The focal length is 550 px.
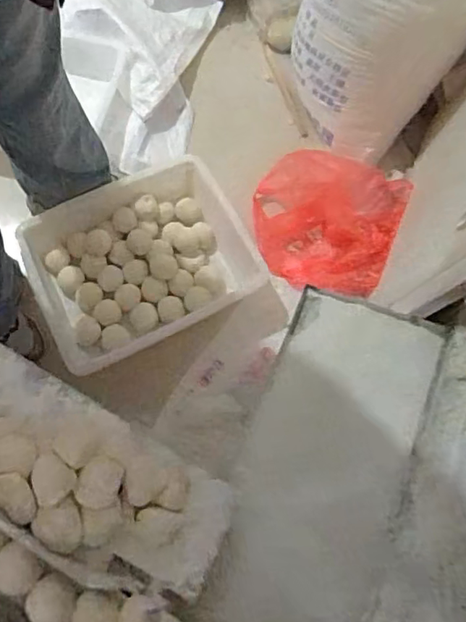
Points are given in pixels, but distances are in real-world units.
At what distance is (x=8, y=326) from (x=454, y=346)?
2.518 ft

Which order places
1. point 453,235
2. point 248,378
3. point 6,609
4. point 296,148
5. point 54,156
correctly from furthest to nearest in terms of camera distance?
1. point 296,148
2. point 248,378
3. point 54,156
4. point 453,235
5. point 6,609

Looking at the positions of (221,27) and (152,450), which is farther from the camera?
(221,27)

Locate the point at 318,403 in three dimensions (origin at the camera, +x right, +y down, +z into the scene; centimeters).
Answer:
(11.8, 12.2, 87.2)

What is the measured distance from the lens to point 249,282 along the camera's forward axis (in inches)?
44.83

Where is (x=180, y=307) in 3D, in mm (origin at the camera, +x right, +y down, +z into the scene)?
(-111, -17, 1125)

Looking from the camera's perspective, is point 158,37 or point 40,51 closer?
point 40,51

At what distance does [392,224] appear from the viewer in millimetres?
1159

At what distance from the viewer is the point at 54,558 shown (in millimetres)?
670

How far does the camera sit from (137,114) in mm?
1187

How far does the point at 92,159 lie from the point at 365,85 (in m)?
0.566

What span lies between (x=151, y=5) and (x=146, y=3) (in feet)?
0.063

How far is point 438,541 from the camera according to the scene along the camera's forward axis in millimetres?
719

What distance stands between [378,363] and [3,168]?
32.27 inches

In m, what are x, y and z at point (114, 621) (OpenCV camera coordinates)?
(-0.136, 0.326, 0.669)

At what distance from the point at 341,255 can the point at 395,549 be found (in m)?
0.599

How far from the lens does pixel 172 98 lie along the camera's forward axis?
4.016 ft

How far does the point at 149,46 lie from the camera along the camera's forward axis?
1173 mm

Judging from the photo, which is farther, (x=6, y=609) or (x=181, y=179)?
(x=181, y=179)

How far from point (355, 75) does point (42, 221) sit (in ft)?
2.289

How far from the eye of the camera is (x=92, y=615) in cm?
66.7

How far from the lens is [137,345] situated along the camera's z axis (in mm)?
1107

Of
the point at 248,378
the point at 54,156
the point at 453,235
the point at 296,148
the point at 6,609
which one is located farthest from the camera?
the point at 296,148
